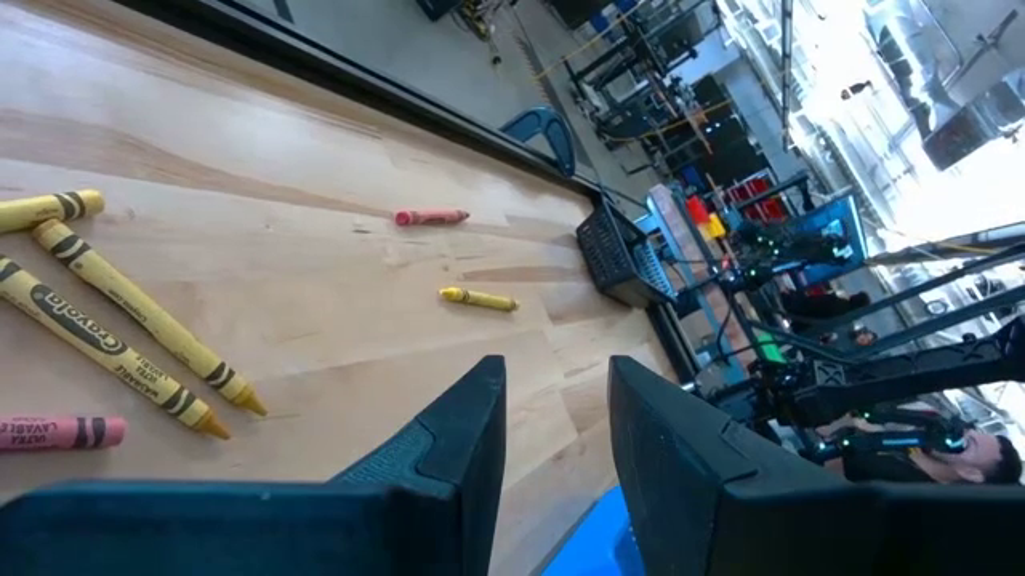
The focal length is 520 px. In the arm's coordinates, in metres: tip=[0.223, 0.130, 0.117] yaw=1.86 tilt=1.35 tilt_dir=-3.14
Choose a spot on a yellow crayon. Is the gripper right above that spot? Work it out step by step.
Yellow crayon: pixel (76, 255)
Going straight down, the gripper lands at: (213, 553)
Gap right in the picture ≈ -0.086 m
Gap up in the picture ≈ 0.063 m
Picture right, in the arm's axes = (cos(yaw), sin(yaw)) = (cos(1.86), sin(1.86)) = (-0.285, 0.958)
Picture up, in the arm's axes = (-sin(yaw), cos(yaw)) = (-0.958, -0.285)
Move = gap right × picture right + gap up × picture up = -0.086 × (-0.285, 0.958) + 0.063 × (-0.958, -0.285) = (-0.036, -0.100) m
Goal = tip + move = (0.223, 0.130) + (-0.036, -0.100) = (0.187, 0.030) m
Distance to move = √((-0.036)² + (-0.100)²) = 0.106 m
Lined up (within 0.02 m)? 0.106 ≥ 0.02, so no
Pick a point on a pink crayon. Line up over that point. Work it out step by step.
Pink crayon: pixel (29, 432)
Going straight down, the gripper lands at: (213, 553)
Gap right in the picture ≈ -0.063 m
Gap up in the picture ≈ 0.008 m
Picture right, in the arm's axes = (cos(yaw), sin(yaw)) = (cos(1.86), sin(1.86)) = (-0.285, 0.958)
Picture up, in the arm's axes = (-sin(yaw), cos(yaw)) = (-0.958, -0.285)
Move = gap right × picture right + gap up × picture up = -0.063 × (-0.285, 0.958) + 0.008 × (-0.958, -0.285) = (0.010, -0.063) m
Goal = tip + move = (0.223, 0.130) + (0.010, -0.063) = (0.233, 0.067) m
Distance to move = √(0.010² + (-0.063)²) = 0.064 m
Lined up already (within 0.02 m)? 0.064 ≥ 0.02, so no
